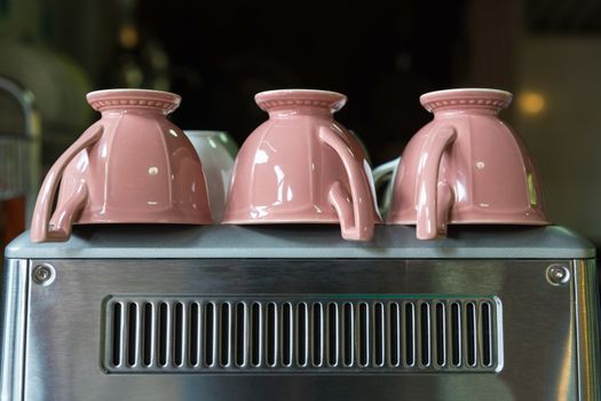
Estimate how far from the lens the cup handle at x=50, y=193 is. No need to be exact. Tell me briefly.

Around 567 mm.

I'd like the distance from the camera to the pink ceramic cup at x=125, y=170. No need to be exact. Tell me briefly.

Roughly 580 mm.

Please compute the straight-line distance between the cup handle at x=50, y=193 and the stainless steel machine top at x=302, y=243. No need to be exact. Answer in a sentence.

It comes to 139 mm.

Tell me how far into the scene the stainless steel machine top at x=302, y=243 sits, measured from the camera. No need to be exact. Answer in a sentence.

It's roughly 588 mm from the lens.

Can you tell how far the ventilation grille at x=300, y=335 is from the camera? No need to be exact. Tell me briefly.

Approximately 589 mm.

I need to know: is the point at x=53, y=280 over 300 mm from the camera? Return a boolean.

True

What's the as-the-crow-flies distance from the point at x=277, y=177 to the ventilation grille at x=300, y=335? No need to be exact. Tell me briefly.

~89 mm

